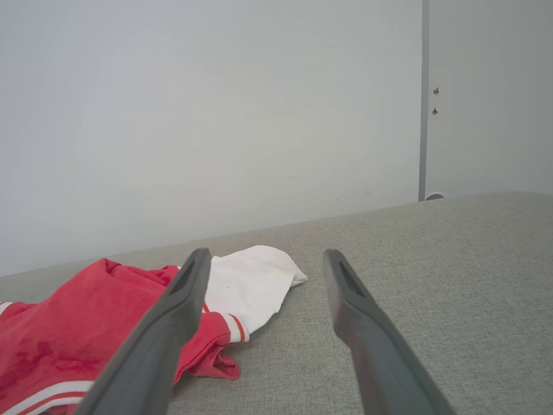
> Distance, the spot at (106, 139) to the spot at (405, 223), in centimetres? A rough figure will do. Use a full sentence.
The direct distance between the spot at (106, 139) and the spot at (405, 223) works out to 55 cm.
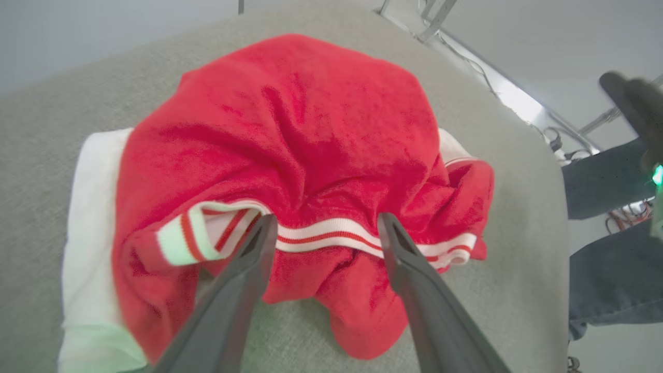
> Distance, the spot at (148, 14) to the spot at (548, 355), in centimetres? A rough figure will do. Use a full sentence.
The direct distance between the spot at (148, 14) and the spot at (548, 355) works out to 57 cm.
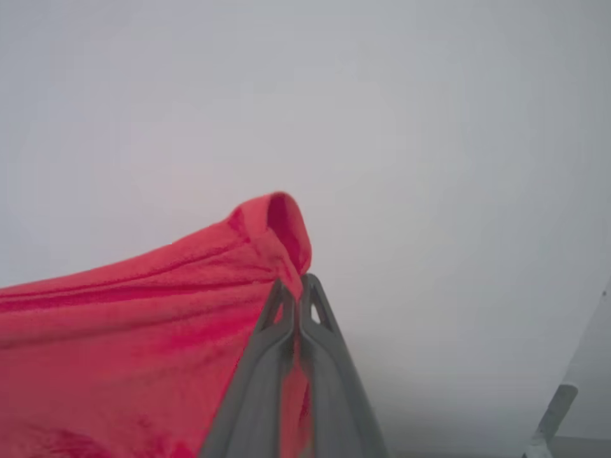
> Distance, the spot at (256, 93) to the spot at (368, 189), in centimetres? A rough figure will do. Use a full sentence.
The direct distance between the spot at (256, 93) and the spot at (368, 189) works out to 12 cm.
